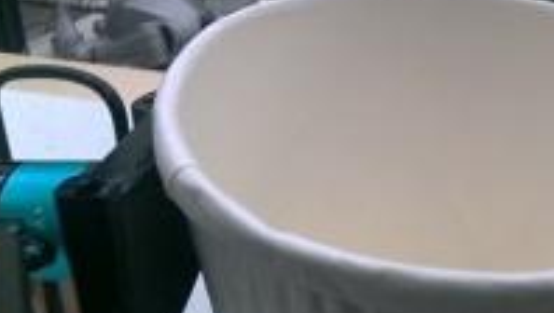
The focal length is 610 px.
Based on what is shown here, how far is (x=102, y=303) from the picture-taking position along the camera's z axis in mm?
77

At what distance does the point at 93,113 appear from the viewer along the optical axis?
0.543 metres

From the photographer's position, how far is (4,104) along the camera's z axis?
1.821 ft

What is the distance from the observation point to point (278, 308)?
0.205 feet

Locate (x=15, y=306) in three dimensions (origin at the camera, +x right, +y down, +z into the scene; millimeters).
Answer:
(-23, 14, 61)

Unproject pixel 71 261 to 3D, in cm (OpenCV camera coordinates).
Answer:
(-2.3, 1.2, 7.5)

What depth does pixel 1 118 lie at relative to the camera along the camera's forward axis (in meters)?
0.306

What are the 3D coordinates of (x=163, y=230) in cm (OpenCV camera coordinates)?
(-1.4, 0.9, 8.2)

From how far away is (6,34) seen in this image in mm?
1347

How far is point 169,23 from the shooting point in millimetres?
1919

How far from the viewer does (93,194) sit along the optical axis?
0.238ft

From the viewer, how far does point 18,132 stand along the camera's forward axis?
1.683 ft

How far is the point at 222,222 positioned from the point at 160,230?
0.068 ft

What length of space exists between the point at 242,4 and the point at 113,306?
2849 millimetres
